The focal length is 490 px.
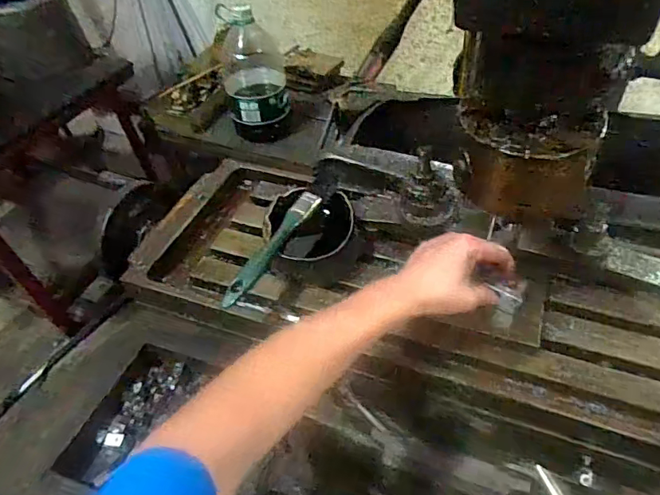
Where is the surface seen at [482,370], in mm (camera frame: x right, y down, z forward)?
(153, 122, 482)

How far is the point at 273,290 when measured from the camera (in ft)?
1.824

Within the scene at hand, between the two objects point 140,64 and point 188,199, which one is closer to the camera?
point 188,199

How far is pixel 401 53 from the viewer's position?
1728 mm

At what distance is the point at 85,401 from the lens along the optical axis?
167.2cm

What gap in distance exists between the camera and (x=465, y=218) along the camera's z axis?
0.549 meters

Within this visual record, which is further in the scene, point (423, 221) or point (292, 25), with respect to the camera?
point (292, 25)

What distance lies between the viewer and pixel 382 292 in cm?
42.6

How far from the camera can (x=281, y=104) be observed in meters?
1.445

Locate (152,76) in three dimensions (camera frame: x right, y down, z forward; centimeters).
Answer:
(-75.9, -73.7, 216.7)

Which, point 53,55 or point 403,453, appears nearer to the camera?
point 403,453

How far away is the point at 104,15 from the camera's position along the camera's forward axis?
200.1cm

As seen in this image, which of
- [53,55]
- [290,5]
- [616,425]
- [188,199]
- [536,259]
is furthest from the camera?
[290,5]

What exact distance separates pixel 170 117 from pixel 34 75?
0.379 meters

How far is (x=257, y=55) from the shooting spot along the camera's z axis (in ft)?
4.499

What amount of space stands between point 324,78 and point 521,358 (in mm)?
1394

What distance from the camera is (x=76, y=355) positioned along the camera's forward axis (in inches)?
66.02

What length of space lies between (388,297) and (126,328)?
162.6 centimetres

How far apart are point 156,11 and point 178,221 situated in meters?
1.688

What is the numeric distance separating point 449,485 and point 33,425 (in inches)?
57.17

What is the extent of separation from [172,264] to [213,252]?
53 mm

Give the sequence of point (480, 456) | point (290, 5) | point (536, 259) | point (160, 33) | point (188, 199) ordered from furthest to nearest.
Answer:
point (160, 33) → point (290, 5) → point (188, 199) → point (480, 456) → point (536, 259)

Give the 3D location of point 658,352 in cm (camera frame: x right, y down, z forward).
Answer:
(32.5, 10.4, 46.3)
